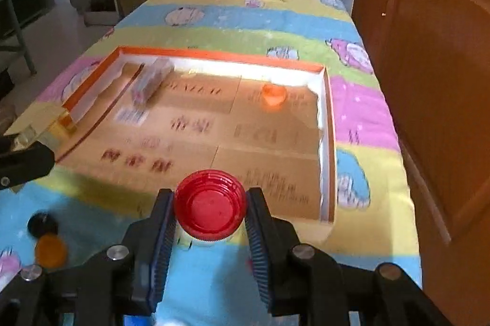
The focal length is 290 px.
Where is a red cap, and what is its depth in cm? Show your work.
Position in the image: (210, 206)
Edge pixels: (206, 241), (214, 169)
Span in the image = sqrt((214 - 206)^2 + (241 - 169)^2) = 72 px
Real span: about 3.1 cm
Depth = focal length * real span / span in the image = 290 * 3.1 / 72 = 12.5 cm
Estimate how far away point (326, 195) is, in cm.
23.1
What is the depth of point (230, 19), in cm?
55.0
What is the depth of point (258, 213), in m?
0.102
